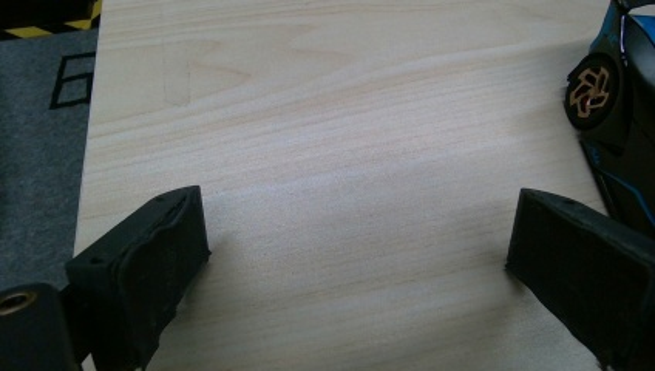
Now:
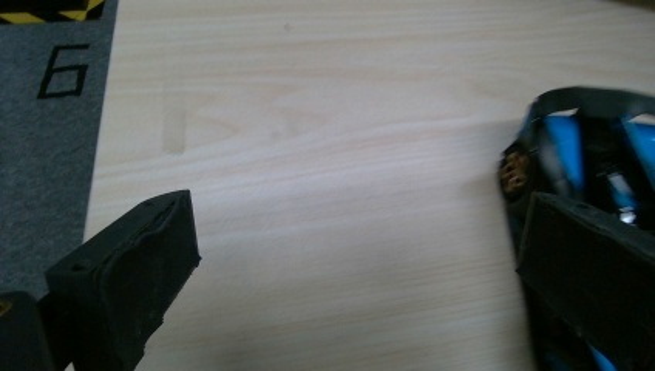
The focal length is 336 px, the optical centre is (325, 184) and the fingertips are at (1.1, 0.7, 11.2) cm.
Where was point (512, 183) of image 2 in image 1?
[587, 106]
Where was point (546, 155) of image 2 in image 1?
[636, 58]
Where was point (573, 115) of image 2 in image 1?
out of view
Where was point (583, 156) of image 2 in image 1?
out of view
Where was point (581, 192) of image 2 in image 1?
out of view
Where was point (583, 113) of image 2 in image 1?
out of view
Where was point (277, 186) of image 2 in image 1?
[301, 131]
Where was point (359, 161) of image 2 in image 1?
[395, 99]
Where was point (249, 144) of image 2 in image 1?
[264, 89]
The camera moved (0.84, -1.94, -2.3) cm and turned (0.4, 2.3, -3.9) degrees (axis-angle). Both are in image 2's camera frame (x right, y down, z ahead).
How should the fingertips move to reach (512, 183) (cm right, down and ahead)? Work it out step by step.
Same point in image 1: (587, 106)
Lens distortion: small
Corrected for the turn = (587, 106) rotated by (-0.4, -2.3, 3.9) degrees = (570, 128)
Parallax in x = 570 - 512 = 58 px
Pixels from centre = 570 - 325 = 245 px
Depth = (focal length · move right - pixels from centre · move ahead) / parallax = (336 · 0.84 - 245 · (-2.3)) / 58 = (282.24 - (-563.5)) / 58 = 845.74 / 58 = 14.6 cm
Right of the camera = (x - centre x) · depth / focal length = (512 - 325) · 14.6 / 336 = 8.1 cm
Down from the camera = (y - centre y) · depth / focal length = (183 - 184) · 14.6 / 336 = 0.0 cm
Offset = (right, down, depth) - fingertips = (8.1, 0.0, 14.6) - (1.1, 0.7, 11.2) = (7.0, -0.7, 3.4) cm
If I closed now, would that point be between the fingertips? no
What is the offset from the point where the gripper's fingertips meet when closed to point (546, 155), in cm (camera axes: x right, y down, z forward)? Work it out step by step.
Same point in image 1: (636, 58)
Lens distortion: small
Corrected for the turn = (636, 58) rotated by (-0.4, -2.3, 3.9) degrees = (619, 85)
Parallax in x = 619 - 546 = 73 px
Pixels from centre = 619 - 325 = 294 px
Depth = (focal length · move right - pixels from centre · move ahead) / parallax = (336 · 0.84 - 294 · (-2.3)) / 73 = (282.24 - (-676.2)) / 73 = 958.44 / 73 = 13.1 cm
Right of the camera = (x - centre x) · depth / focal length = (546 - 325) · 13.1 / 336 = 8.6 cm
Down from the camera = (y - centre y) · depth / focal length = (155 - 184) · 13.1 / 336 = -1.1 cm
Offset = (right, down, depth) - fingertips = (8.6, -1.1, 13.1) - (1.1, 0.7, 11.2) = (7.5, -1.8, 1.9) cm
If I closed now, would that point be between the fingertips? no
